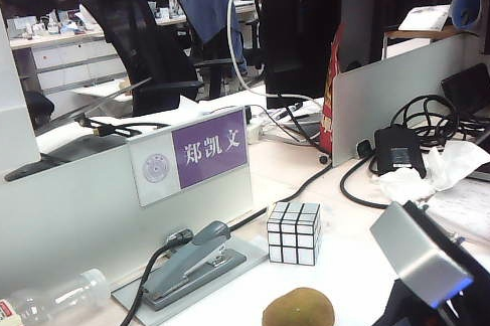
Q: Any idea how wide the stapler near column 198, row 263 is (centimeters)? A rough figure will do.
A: 5
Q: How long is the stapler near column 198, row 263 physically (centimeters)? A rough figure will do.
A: 11
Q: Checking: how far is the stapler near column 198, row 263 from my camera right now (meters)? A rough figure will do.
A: 0.53
